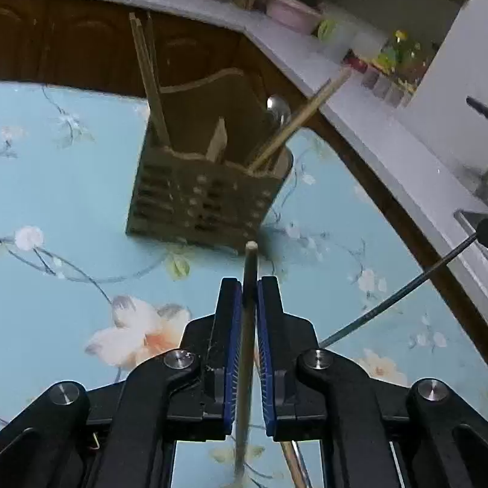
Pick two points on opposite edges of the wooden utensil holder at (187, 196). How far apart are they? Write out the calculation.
Actual span ≈ 19.3 cm
Edges: (199, 243), (233, 69)
Apparent span = √((233 − 199)² + (243 − 69)²) = 177 px
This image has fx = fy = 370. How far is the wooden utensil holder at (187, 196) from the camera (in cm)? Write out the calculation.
Depth = focal length × actual span ÷ apparent span = 370 × 19.3 ÷ 177 = 40.3 cm
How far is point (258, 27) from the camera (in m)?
1.36
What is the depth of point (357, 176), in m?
0.77
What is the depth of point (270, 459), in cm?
25.4
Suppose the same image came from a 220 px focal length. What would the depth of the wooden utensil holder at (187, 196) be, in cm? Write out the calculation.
Depth = focal length × actual span ÷ apparent span = 220 × 19.3 ÷ 177 = 24.0 cm
